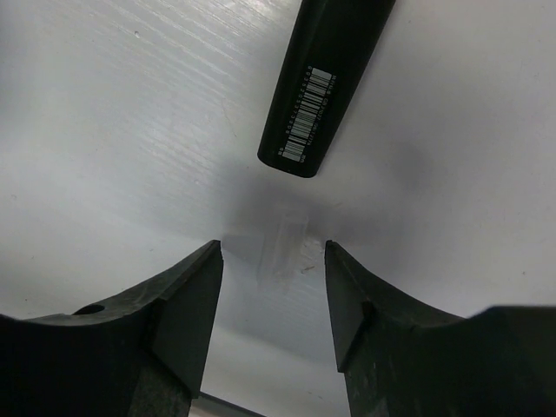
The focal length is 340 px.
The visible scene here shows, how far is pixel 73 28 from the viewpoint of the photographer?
0.389 feet

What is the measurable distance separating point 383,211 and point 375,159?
2.4cm

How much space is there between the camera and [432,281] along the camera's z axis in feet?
0.522

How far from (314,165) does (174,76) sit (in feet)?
0.199

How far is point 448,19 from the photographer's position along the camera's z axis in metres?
0.113

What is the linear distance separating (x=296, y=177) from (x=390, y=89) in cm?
4.8

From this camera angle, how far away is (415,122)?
0.420 ft

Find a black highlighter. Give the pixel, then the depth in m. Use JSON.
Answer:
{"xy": [326, 78], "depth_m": 0.111}

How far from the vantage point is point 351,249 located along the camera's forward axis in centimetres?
15.3

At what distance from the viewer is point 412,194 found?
0.461ft

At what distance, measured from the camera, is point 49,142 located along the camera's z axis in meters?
0.137

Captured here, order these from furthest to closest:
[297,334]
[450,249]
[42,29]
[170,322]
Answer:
1. [297,334]
2. [450,249]
3. [42,29]
4. [170,322]

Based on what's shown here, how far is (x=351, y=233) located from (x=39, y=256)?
148 mm

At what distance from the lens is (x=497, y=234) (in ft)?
0.482

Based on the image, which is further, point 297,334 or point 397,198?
point 297,334

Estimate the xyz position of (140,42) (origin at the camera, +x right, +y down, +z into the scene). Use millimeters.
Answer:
(-52, -58, 120)

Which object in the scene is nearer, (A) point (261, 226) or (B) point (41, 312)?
(A) point (261, 226)

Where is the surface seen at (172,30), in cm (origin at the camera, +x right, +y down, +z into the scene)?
(-3.9, -6.1, 11.8)
